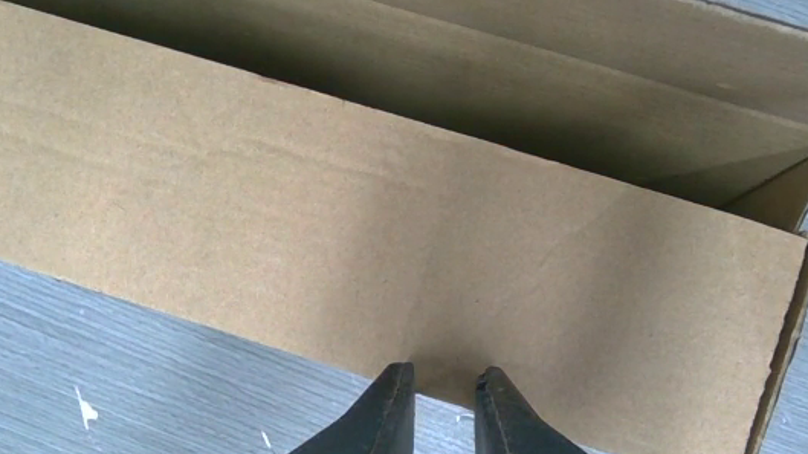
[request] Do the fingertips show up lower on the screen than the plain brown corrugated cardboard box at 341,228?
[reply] yes
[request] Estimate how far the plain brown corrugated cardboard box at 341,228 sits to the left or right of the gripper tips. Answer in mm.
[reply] left by 22 millimeters
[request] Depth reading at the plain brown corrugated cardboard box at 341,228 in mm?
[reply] around 150 millimeters
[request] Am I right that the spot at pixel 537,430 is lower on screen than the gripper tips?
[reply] yes
